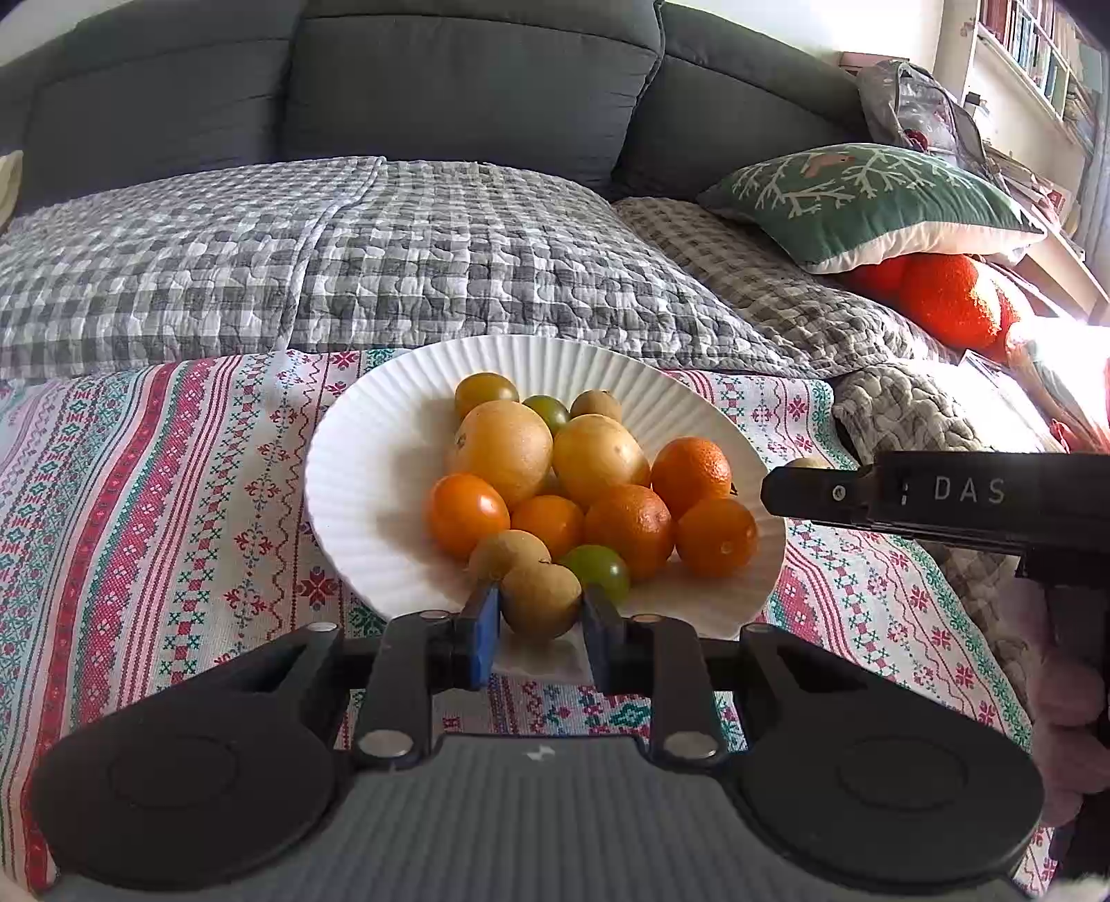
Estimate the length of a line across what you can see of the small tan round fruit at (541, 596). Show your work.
True size ≈ 2.3 cm
Edges: (541, 563), (541, 641)
Size in pixels = 641 − 563 = 78 px
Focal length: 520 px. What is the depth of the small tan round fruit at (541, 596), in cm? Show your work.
Distance from the camera = focal length × true size ÷ size in pixels = 520 × 2.3 ÷ 78 = 15.3 cm
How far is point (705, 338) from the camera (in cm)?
35.3
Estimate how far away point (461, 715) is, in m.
0.171
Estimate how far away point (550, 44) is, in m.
0.590
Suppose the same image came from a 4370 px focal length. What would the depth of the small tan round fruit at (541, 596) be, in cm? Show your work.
Distance from the camera = focal length × true size ÷ size in pixels = 4370 × 2.3 ÷ 78 = 128.9 cm
